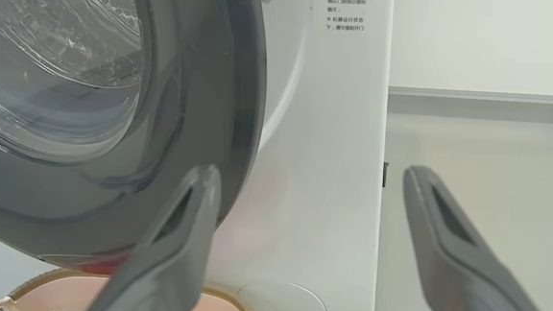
point <300, 41> range from camera ... 13.5 inches.
extra camera distance point <544, 237> compared to point <298, 116> ... 12.8 inches.
sensor-to-point <14, 66> distance ... 17.0 inches.
measured distance point <92, 99> to point <14, 66> ... 3.2 inches.
point <165, 56> observed depth ... 10.5 inches.
depth at point <92, 99> ... 16.7 inches.
point <18, 186> camera distance ... 16.2 inches.
